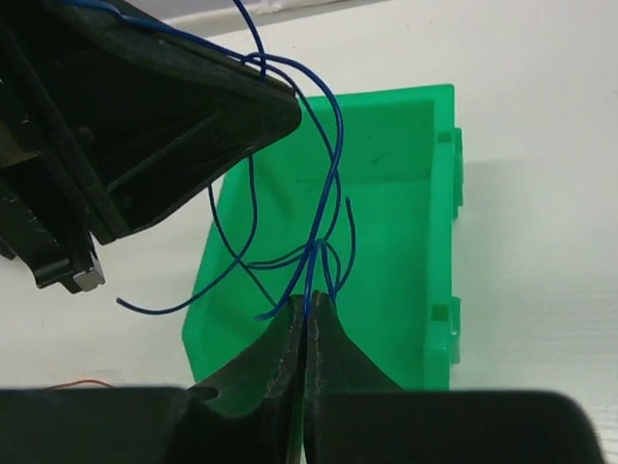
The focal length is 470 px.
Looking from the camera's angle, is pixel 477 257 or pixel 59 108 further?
pixel 477 257

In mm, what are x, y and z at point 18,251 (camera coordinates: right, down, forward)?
(-79, 5, 130)

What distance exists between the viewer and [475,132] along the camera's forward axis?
1.042 ft

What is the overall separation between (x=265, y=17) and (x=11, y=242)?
40.3 centimetres

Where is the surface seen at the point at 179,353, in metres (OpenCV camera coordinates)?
(-0.083, 0.078, 0.305)

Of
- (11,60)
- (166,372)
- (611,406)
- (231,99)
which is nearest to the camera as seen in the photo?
(11,60)

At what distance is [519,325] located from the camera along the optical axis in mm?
249

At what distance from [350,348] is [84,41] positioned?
9.7cm

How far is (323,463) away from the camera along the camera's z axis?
3.0 cm

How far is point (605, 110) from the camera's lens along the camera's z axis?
0.295m

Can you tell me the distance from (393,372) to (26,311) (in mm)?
282

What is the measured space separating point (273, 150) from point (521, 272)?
165mm

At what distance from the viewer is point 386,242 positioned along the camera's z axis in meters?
0.295

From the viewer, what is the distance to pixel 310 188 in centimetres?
32.9

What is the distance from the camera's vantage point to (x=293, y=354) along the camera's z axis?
0.095 meters

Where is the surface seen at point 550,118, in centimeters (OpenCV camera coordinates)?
(15.9, -7.4, 30.5)

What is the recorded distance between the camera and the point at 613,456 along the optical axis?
0.209 metres

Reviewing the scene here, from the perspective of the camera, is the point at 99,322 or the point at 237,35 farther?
the point at 237,35

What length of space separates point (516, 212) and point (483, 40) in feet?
0.501

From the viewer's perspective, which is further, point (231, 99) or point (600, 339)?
point (600, 339)

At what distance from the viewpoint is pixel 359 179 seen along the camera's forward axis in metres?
0.307

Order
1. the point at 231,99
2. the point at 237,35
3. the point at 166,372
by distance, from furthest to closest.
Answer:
the point at 237,35 → the point at 166,372 → the point at 231,99

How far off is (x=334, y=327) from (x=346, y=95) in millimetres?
179
